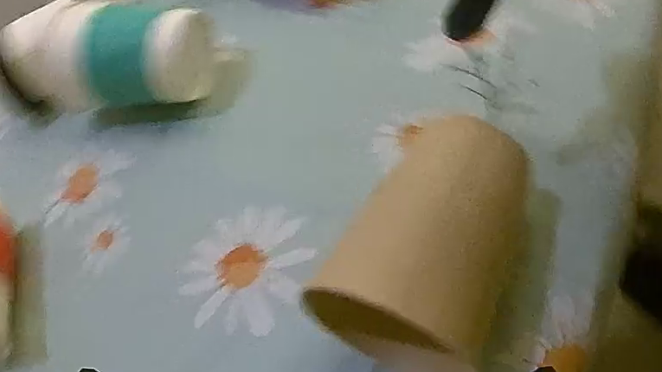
How wide does the plain tan paper cup at 414,277 measure? No need to be exact. Say it as you would aloud.
fifty-five millimetres
How far does the camera sit from the plain tan paper cup at 414,277? No need to be exact. Say it as you would aloud.
one hundred fifty-eight millimetres
how long is the plain tan paper cup at 414,277 actually, not in the image
No need to be exact. Say it as you would aloud.
ninety-nine millimetres
